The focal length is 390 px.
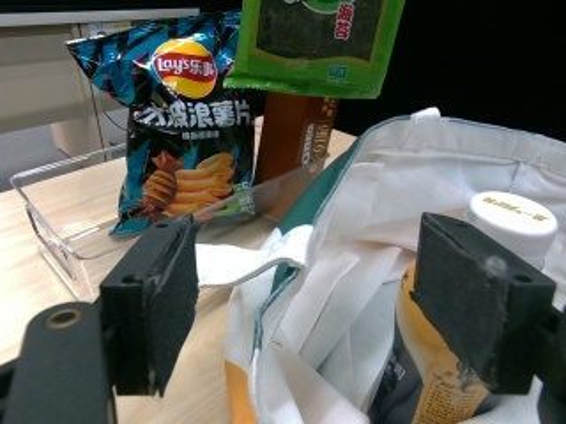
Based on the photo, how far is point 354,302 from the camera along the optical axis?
309 mm

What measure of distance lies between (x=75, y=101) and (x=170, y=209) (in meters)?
1.428

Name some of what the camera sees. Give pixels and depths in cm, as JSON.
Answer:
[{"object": "blue chips bag", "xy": [184, 124], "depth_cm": 32.3}, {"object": "white tote bag", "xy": [520, 177], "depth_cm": 32.1}, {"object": "brown packet", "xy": [290, 133], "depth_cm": 35.8}, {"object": "bottle", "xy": [512, 219], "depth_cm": 13.5}]

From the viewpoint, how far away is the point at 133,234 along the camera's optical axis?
372 mm

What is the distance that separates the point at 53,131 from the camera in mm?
1938

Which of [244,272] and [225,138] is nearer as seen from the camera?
[244,272]

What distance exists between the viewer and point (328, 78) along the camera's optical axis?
0.880 feet

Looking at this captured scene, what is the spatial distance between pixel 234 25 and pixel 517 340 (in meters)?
0.357

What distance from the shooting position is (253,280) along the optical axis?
0.216 metres

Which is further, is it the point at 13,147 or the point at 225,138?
the point at 13,147

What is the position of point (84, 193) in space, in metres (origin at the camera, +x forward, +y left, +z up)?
(0.442, 0.232, 0.022)

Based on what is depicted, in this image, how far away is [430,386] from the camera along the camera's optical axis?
0.538 feet

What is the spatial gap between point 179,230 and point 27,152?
2.282 m

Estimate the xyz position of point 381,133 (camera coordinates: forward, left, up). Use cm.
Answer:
(25.7, -6.5, 5.2)

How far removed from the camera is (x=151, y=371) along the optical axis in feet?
0.233

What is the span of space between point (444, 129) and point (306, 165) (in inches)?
4.98

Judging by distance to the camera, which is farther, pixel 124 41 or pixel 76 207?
pixel 76 207

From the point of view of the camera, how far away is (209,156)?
0.340 meters
